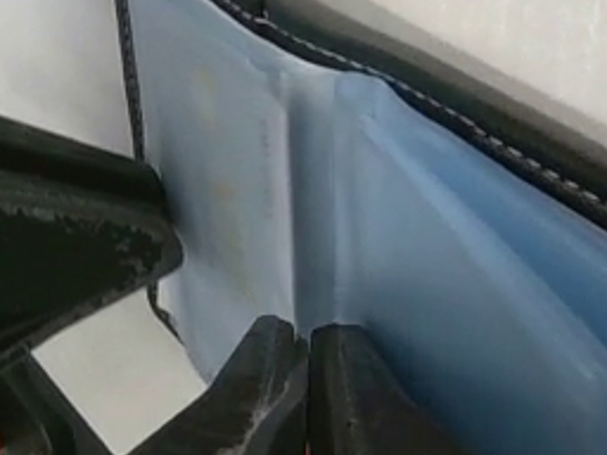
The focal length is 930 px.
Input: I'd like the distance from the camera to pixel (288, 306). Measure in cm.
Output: about 15.9 cm
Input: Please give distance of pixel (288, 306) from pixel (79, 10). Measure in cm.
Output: about 9.6 cm
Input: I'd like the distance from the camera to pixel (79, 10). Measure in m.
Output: about 0.212 m
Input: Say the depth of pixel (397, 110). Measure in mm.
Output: about 127 mm
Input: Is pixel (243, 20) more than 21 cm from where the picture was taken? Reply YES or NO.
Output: NO
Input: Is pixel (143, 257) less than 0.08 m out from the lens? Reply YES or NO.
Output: NO
